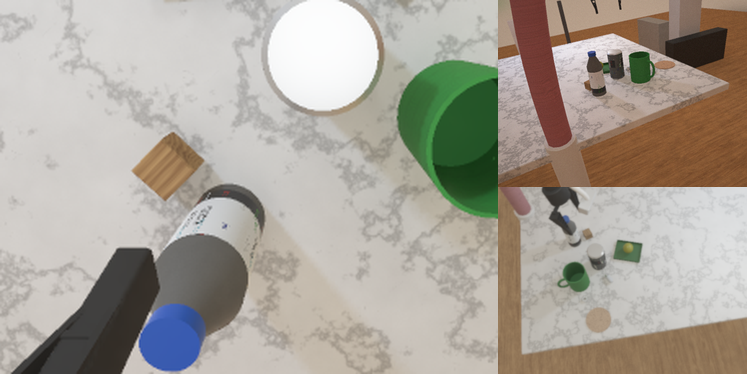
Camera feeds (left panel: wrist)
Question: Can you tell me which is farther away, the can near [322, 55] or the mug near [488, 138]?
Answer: The mug.

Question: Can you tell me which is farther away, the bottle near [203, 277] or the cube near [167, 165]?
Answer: The cube.

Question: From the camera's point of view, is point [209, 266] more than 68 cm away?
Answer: No.

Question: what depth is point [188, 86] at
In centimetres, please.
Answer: Approx. 39.9 cm.

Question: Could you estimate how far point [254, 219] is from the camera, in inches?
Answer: Approx. 15.0 in.

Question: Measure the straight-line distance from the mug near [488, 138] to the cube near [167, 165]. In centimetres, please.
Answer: Approx. 24.7 cm.

